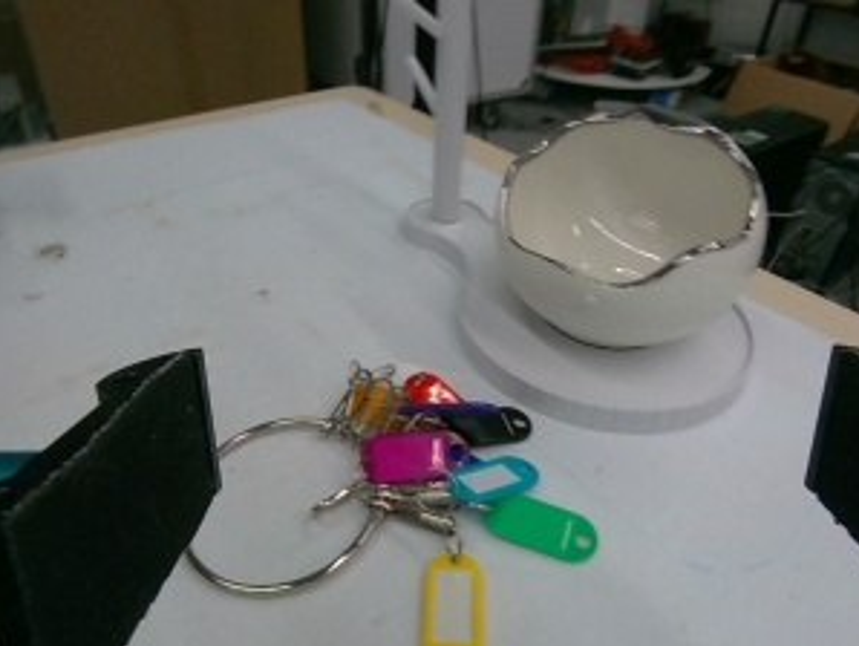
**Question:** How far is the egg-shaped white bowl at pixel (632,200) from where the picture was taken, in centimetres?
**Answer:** ~36 centimetres

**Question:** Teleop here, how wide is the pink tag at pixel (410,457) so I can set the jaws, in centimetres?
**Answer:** ~2 centimetres

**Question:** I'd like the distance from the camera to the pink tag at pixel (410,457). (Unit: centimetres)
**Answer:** ~27 centimetres

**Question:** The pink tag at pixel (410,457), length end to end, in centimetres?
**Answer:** ~5 centimetres

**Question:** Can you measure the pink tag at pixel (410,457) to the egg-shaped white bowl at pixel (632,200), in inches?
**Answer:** ~8 inches

